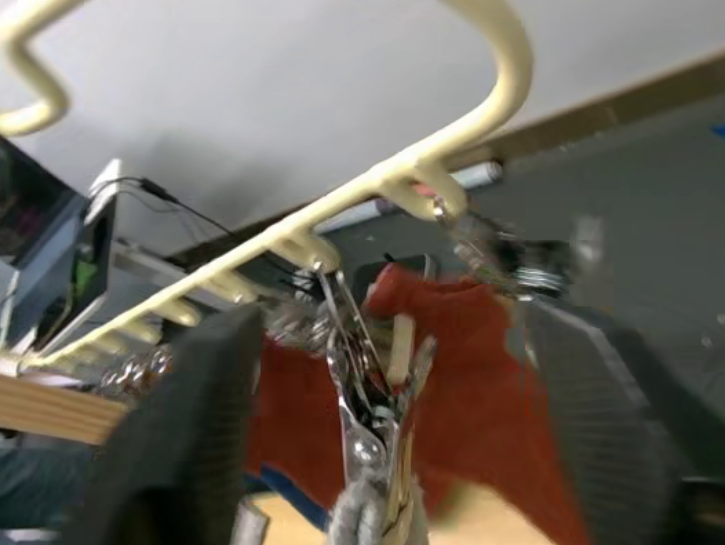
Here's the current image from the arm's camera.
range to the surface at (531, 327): 9.9 cm
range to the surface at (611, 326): 8.4 cm
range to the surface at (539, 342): 9.5 cm
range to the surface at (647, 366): 7.6 cm
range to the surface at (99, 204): 112.3 cm
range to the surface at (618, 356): 7.7 cm
